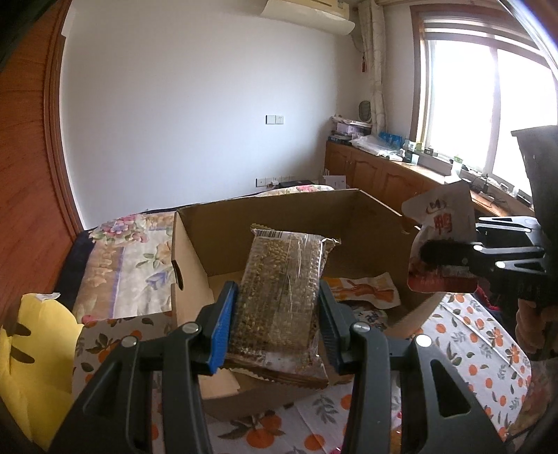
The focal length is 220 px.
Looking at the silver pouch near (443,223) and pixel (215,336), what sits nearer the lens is pixel (215,336).
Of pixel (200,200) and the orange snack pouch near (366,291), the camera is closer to the orange snack pouch near (366,291).
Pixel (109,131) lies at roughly 1.19 m from the camera.
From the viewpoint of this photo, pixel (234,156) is 1.78 m away.
